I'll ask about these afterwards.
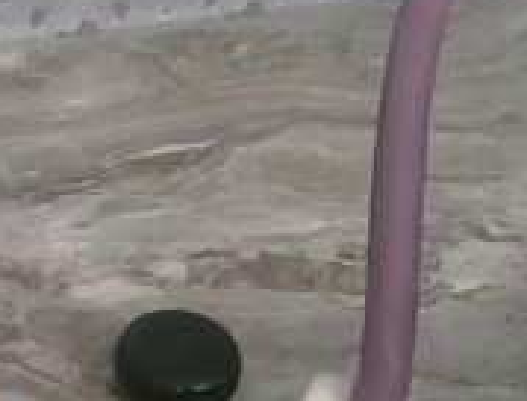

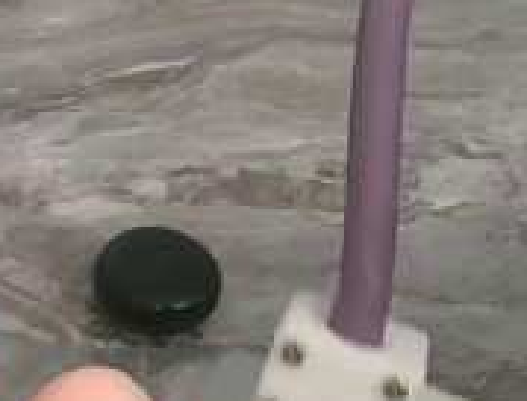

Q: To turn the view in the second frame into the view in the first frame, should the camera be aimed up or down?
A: up
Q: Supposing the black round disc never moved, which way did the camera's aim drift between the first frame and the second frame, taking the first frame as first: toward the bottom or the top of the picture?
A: the bottom
